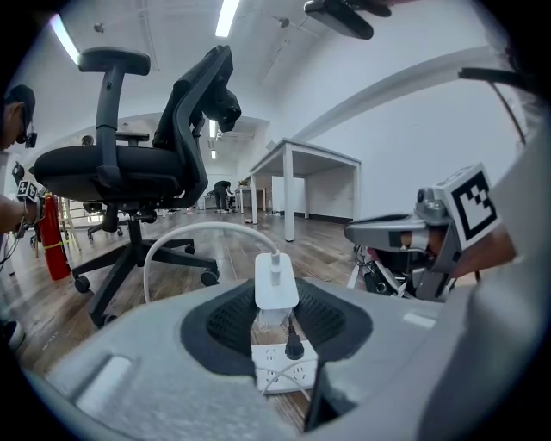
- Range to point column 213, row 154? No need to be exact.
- 495 cm.
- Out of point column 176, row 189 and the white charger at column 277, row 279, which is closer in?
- The white charger at column 277, row 279.
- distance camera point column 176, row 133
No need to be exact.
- 27 cm.
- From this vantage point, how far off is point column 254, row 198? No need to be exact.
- 173 cm.
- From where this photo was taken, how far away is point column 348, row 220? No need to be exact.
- 149 cm.
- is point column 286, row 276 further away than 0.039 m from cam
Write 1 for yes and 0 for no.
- 1
